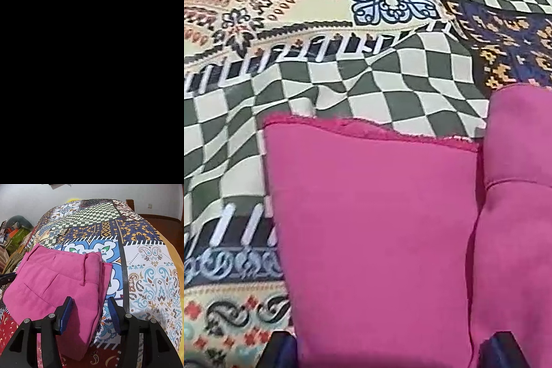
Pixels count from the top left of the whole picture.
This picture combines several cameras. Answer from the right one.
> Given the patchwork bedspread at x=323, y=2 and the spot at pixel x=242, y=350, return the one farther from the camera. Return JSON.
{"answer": "patchwork bedspread at x=323, y=2"}
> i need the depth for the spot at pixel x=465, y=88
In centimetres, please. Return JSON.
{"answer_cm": 20.2}
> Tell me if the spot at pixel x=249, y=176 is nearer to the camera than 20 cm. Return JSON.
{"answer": true}
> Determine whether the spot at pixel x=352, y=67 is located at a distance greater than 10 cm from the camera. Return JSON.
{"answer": true}
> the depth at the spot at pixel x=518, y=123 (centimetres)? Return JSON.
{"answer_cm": 13.9}
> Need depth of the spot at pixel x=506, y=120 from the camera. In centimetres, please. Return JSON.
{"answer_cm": 14.2}
